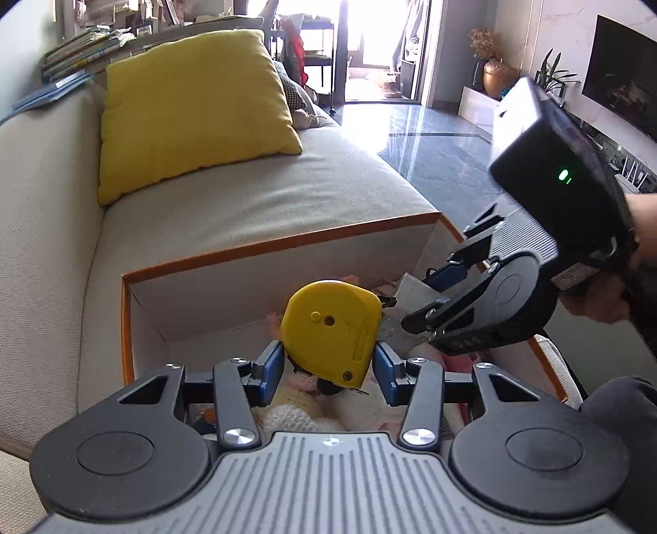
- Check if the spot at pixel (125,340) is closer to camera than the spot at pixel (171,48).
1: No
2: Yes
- 2
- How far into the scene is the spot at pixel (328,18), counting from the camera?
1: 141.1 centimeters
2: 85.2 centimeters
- 1
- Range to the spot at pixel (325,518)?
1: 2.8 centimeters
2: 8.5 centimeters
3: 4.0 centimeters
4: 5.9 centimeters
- 3
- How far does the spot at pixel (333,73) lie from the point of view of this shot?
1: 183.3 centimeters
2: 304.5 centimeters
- 1
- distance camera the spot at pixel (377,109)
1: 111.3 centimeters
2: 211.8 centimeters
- 2
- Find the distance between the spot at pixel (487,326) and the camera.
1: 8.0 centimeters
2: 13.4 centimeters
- 2
